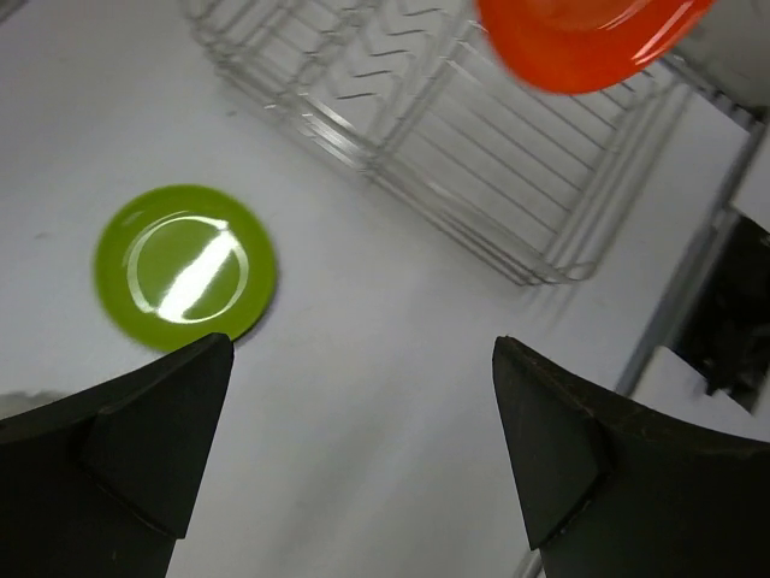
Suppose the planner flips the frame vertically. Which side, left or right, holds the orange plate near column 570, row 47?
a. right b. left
a
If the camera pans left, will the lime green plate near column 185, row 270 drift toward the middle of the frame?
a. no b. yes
b
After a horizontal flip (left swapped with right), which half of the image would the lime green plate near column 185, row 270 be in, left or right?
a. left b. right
b
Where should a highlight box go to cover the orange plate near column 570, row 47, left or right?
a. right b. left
a
